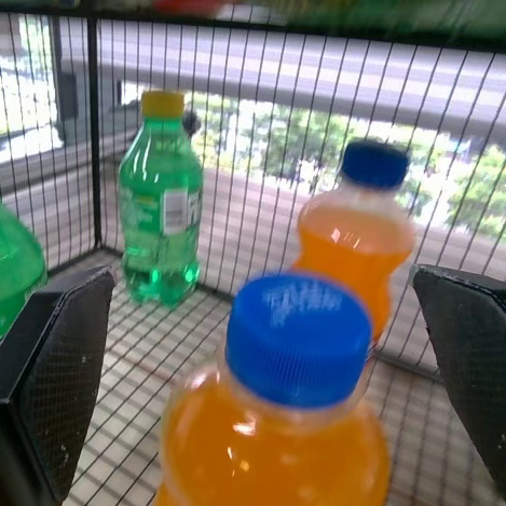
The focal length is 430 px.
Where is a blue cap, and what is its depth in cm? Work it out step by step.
Position in the image: (299, 340)
Edge pixels: (227, 324), (366, 356)
Apparent size = sqrt((366 - 227)^2 + (356 - 324)^2) = 143 px
Real size: about 3.2 cm
Depth = focal length * real size / apparent size = 430 * 3.2 / 143 = 9.6 cm
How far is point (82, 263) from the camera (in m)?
0.405
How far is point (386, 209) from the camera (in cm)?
20.5
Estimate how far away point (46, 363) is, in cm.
6.6
